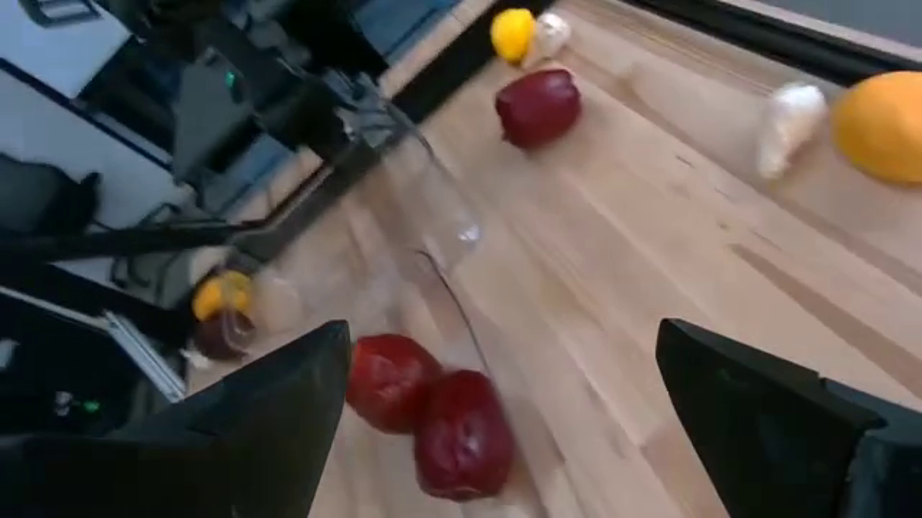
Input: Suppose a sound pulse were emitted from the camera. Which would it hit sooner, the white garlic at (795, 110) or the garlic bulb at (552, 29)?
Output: the white garlic
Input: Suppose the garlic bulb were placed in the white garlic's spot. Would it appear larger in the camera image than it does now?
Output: yes
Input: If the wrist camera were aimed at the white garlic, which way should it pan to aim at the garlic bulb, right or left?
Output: left
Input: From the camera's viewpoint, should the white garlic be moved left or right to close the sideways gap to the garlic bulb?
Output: left
